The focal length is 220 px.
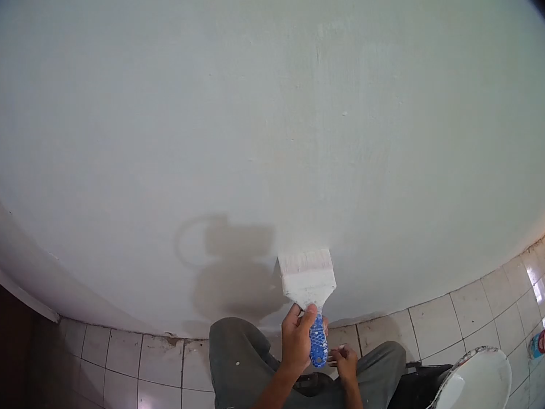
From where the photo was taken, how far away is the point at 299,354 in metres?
0.290

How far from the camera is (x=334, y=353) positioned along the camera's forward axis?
1.641ft

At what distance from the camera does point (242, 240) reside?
15.74 inches

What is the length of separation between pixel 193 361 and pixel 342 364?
847 mm

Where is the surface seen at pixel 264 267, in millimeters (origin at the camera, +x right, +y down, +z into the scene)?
(-17, 140, 480)

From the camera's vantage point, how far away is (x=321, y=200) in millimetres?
340

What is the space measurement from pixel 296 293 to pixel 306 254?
8.4 cm

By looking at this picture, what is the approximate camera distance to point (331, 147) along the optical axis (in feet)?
0.899

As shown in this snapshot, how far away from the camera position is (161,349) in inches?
37.87

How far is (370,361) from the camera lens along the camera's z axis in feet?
1.513

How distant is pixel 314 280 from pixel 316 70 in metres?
0.331

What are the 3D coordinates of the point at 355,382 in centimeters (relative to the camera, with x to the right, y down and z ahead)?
(21.1, 43.0, 38.9)

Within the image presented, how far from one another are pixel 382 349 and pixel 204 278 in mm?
549

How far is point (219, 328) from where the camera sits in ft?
1.826

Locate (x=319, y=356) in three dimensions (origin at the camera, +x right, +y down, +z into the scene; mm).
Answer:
(77, 240, 290)

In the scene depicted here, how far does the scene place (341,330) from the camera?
3.044ft

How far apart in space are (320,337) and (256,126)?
1.077ft
